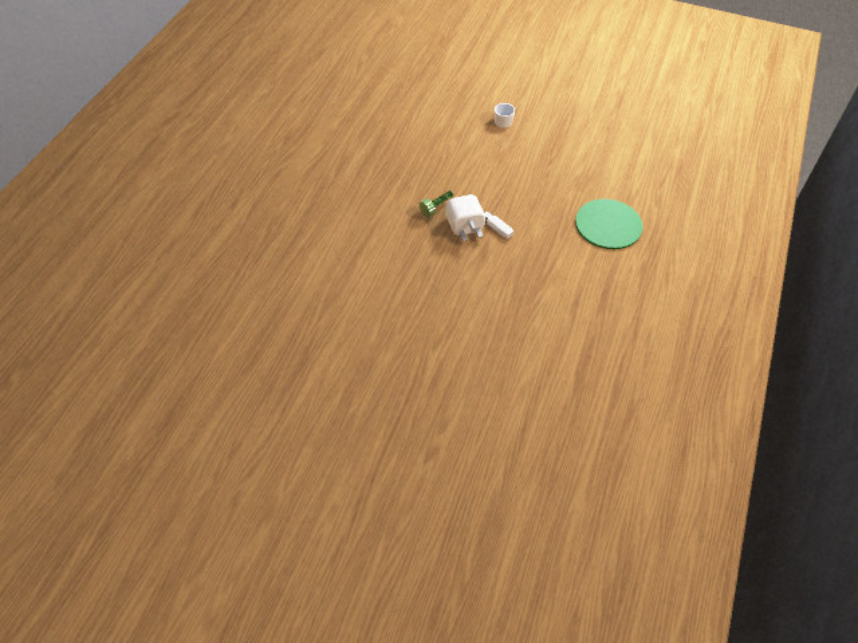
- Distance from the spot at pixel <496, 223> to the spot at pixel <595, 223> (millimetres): 136 millimeters
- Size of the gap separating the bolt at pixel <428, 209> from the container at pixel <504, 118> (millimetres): 168 millimeters
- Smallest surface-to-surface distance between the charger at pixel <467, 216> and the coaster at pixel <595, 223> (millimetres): 126 millimeters
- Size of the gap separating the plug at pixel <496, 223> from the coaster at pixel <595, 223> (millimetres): 88 millimeters
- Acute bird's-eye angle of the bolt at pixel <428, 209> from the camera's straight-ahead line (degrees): 48 degrees
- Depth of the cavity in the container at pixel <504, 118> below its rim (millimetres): 20 millimeters
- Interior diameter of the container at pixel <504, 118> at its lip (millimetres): 28 millimeters
